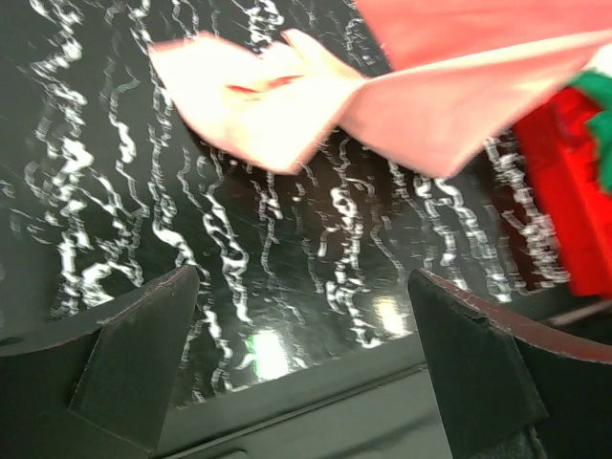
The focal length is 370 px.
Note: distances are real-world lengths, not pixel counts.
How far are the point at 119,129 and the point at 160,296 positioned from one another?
39.4 cm

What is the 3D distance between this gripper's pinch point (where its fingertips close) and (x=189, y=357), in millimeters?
274

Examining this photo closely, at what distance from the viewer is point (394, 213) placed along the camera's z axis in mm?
502

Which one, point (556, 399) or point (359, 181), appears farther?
point (359, 181)

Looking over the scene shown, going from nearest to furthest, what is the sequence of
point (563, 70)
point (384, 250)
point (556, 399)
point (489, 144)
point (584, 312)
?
point (556, 399) → point (563, 70) → point (384, 250) → point (584, 312) → point (489, 144)

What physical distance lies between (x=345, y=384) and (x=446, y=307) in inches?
12.83

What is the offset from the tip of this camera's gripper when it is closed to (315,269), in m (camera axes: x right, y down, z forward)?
(0.011, 0.024, 0.294)

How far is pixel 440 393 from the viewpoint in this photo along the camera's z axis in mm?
120

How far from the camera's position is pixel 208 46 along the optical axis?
0.510 meters

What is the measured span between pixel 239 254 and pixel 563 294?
47.2 centimetres

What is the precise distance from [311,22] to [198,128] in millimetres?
286

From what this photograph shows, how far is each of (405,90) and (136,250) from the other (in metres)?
0.330

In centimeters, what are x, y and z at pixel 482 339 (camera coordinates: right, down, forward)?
(4.4, 2.7, 9.3)

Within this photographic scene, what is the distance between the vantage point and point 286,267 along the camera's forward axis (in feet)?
1.427

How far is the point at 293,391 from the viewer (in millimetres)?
391

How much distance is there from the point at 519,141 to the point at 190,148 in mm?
526

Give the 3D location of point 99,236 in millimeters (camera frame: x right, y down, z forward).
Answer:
(-218, 4, 389)

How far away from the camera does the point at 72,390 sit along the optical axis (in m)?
0.071

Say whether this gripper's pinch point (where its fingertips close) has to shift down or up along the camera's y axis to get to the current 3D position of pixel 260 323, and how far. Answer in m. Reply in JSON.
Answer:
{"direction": "down", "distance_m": 0.079}

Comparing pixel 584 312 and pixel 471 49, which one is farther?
pixel 584 312

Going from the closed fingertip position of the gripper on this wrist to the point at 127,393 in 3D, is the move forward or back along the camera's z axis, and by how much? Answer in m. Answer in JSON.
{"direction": "back", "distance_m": 0.055}

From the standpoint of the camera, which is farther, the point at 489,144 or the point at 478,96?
the point at 489,144

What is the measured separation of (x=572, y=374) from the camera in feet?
0.203

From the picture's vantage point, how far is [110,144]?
42.7 centimetres

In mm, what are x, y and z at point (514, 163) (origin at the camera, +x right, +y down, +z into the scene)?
(337, -112, 601)

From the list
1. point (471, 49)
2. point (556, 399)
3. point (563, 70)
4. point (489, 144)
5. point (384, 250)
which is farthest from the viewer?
point (489, 144)

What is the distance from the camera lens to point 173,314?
0.410 ft
